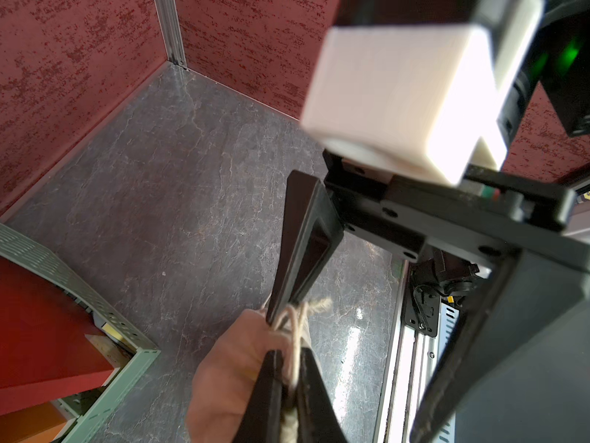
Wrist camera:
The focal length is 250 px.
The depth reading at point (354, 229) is 0.170m.
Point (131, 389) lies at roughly 0.363m from the camera.
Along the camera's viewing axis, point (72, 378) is 0.214m out.
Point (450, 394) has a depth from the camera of 0.092m.
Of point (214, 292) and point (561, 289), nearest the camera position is point (561, 289).
